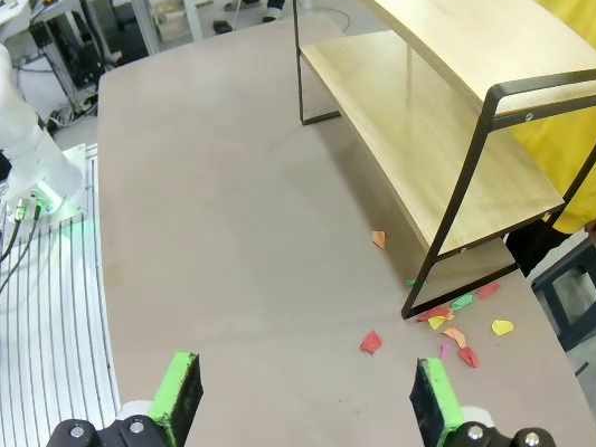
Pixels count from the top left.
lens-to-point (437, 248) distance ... 37 cm
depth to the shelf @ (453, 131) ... 48 cm
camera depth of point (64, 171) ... 82 cm
